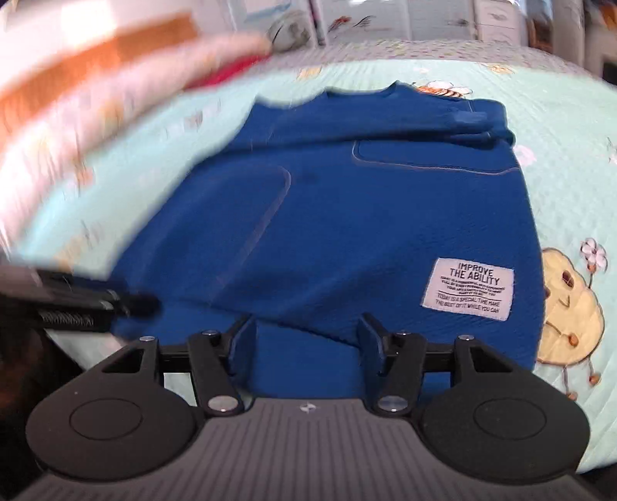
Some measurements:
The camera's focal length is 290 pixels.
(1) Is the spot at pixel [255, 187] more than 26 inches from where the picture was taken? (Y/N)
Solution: N.
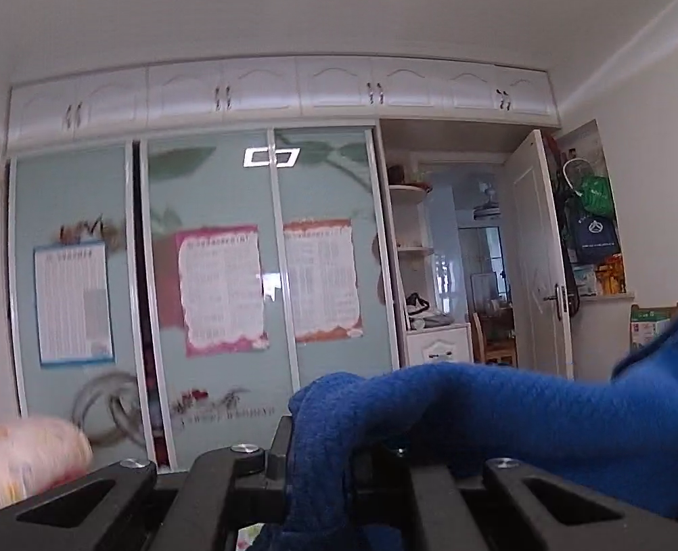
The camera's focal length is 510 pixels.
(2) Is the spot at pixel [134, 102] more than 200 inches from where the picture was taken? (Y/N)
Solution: N.
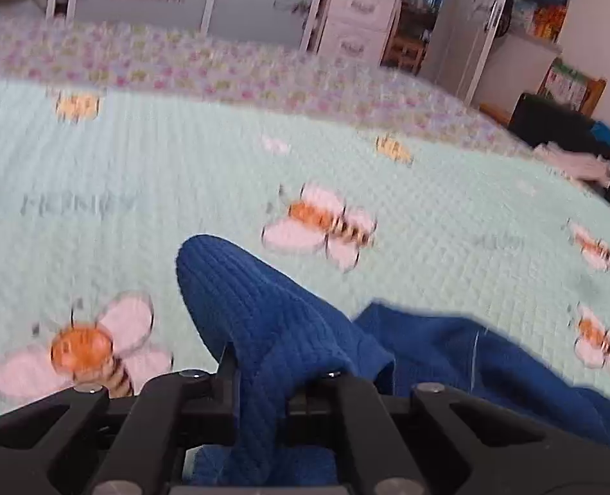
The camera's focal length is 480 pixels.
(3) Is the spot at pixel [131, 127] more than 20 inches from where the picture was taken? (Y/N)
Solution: Y.
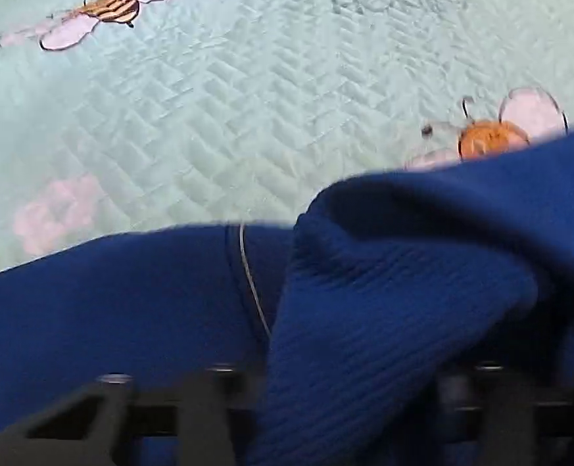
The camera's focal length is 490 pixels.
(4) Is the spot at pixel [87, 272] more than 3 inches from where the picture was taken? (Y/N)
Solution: Y.
